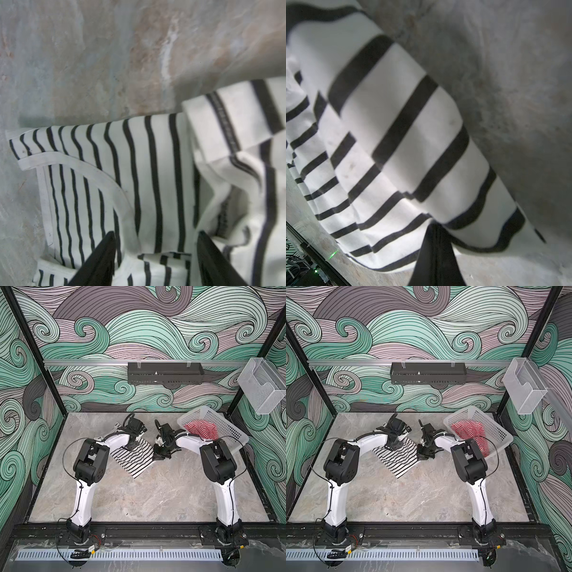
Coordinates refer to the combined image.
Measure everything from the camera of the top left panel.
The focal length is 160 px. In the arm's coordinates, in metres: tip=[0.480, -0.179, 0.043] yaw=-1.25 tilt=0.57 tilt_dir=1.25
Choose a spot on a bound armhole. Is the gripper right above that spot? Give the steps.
Bound armhole: at (89, 170)
Spot straight below the gripper: (173, 212)
Error right in the picture ≈ -0.081 m
Error up in the picture ≈ 0.020 m
Picture right, in the arm's axes = (cos(yaw), sin(yaw)) = (cos(-1.25), sin(-1.25)) = (0.315, -0.949)
Picture up, in the arm's axes = (-sin(yaw), cos(yaw)) = (0.949, 0.315)
Move = error right · picture right + error up · picture up = -0.081 · (0.315, -0.949) + 0.020 · (0.949, 0.315) = (-0.007, 0.083) m
New position = tip + move = (0.480, -0.179) + (-0.007, 0.083) = (0.473, -0.096) m
Length of the move = √((-0.007)² + 0.083²) = 0.083 m
Lined up (within 0.02 m)? 0.083 ≥ 0.02, so no
